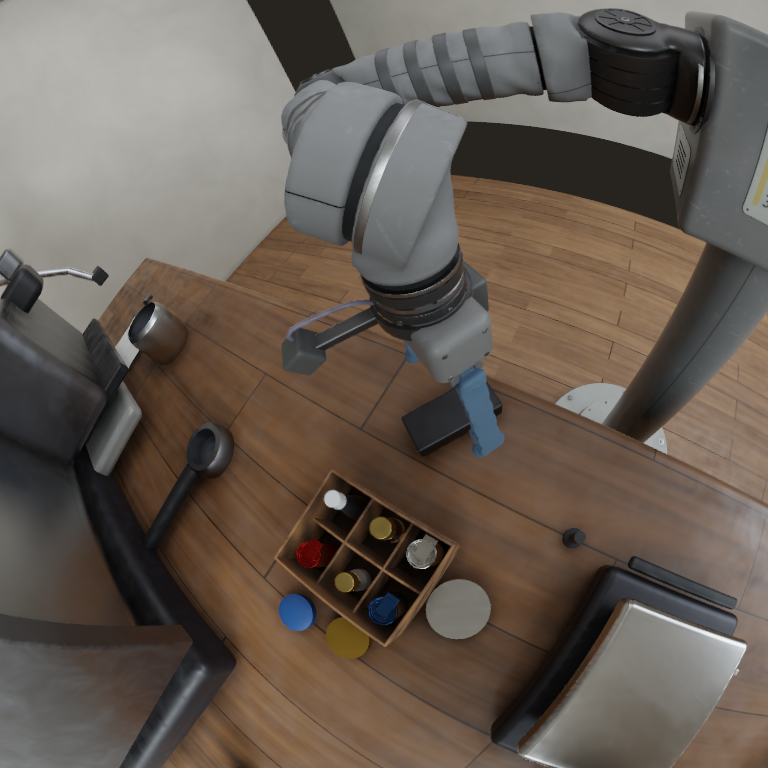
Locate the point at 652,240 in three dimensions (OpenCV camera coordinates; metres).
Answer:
(1.570, -0.839, 1.421)

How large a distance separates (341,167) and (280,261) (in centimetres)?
241.9

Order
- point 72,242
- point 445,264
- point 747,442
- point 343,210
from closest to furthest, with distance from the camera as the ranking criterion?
point 343,210 < point 445,264 < point 747,442 < point 72,242

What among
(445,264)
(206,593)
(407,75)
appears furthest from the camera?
(206,593)

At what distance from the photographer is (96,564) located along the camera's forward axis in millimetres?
308

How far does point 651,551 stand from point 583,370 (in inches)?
46.05

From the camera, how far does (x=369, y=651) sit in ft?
0.976

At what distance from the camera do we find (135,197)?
1.543 meters

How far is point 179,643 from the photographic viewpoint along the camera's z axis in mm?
237

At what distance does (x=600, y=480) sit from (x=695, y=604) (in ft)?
0.603

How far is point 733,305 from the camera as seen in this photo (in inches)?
11.57

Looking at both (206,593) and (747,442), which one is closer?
(206,593)

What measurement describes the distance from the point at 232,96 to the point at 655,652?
3.085 metres

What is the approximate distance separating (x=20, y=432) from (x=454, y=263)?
2.349 ft

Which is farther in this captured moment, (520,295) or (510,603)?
(520,295)

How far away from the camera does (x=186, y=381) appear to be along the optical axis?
595 mm

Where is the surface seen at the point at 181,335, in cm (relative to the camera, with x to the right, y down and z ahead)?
(-44.0, -10.5, 64.3)

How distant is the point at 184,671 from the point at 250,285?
93.41 inches

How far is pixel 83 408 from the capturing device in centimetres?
45.3

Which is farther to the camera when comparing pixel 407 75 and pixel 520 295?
pixel 520 295

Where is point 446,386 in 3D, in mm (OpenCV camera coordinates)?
(79, 3, 424)

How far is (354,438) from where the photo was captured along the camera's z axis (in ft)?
1.408

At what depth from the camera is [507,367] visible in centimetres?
137.7
